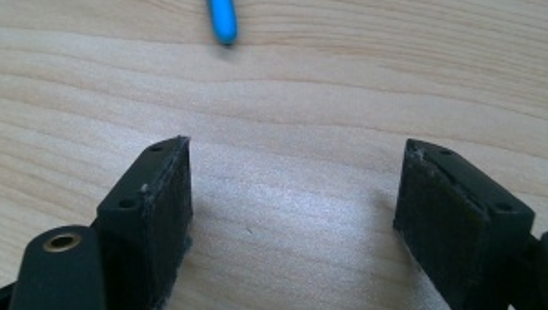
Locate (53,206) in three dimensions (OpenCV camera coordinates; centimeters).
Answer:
(-6.1, 1.4, 10.8)

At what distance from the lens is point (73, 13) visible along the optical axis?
0.144 meters

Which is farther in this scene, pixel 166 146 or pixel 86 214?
pixel 86 214

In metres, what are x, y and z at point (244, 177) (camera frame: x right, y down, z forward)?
(-0.008, 0.007, 0.114)

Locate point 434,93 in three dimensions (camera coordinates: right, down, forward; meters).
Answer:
(0.053, -0.020, 0.131)

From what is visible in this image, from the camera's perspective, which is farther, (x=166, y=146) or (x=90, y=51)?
(x=90, y=51)

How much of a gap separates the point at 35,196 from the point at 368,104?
10.3cm

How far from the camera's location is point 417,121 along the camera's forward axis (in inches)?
4.96

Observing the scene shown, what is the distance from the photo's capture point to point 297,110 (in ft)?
0.413

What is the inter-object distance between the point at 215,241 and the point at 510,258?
67mm

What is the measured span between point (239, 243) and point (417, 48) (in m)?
0.093

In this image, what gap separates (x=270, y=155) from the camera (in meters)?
0.118

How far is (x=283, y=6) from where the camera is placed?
0.149 metres

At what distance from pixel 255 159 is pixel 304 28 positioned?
0.186 feet

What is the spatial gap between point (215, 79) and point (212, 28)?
2.4 centimetres

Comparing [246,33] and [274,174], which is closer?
[274,174]

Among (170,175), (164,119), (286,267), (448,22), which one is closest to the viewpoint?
(170,175)

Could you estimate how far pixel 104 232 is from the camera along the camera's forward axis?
0.213ft

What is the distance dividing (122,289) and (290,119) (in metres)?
0.073

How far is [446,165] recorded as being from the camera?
8.0cm

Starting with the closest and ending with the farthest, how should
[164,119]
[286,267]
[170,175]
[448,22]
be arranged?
[170,175]
[286,267]
[164,119]
[448,22]

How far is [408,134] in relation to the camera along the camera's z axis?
0.405 ft

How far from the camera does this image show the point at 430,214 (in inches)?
3.16
